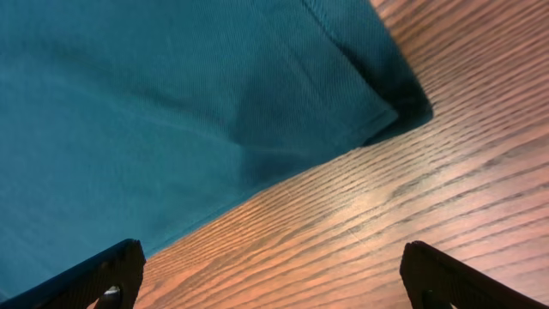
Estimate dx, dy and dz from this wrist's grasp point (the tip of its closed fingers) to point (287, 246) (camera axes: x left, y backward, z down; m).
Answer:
(-0.011, -0.101, 0.031)

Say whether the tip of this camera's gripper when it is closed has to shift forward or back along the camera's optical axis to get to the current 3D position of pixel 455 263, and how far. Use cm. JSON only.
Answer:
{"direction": "back", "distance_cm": 2.2}

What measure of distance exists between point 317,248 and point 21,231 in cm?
29.8

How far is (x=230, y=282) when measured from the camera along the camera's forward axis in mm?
231

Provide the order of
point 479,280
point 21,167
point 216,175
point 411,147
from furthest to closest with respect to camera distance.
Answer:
point 21,167 > point 216,175 > point 411,147 > point 479,280

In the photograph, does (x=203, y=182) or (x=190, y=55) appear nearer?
(x=190, y=55)

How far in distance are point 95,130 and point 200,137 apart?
8.0 centimetres

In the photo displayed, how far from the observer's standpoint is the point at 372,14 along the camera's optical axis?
11.8 centimetres

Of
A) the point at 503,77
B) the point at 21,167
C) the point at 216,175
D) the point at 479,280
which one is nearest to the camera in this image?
the point at 479,280

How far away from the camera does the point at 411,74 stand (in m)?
0.124

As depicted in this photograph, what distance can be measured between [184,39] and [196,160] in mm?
73

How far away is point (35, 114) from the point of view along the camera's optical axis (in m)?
0.196

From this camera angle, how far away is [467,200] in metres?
0.146

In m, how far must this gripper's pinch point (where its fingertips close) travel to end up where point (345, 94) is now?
0.083

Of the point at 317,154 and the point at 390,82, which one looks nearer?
the point at 390,82

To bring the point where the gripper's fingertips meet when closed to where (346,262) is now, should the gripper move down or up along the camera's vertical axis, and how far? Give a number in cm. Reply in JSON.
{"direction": "down", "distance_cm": 3.9}

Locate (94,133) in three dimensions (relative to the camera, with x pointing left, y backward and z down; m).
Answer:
(0.122, -0.191, -0.014)

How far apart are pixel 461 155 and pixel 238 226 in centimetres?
14.3

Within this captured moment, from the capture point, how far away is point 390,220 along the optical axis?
0.164 meters

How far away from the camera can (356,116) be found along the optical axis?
0.452 feet

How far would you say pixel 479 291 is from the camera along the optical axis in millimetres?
61

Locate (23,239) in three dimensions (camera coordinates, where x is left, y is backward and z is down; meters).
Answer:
(0.256, -0.285, 0.089)

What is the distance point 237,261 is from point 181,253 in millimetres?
50

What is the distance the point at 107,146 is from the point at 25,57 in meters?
0.072

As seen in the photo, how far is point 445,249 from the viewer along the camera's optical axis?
16.3cm

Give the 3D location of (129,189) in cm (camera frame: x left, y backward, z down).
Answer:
(10.7, -20.8, 2.7)

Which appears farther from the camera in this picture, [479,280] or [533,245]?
[533,245]
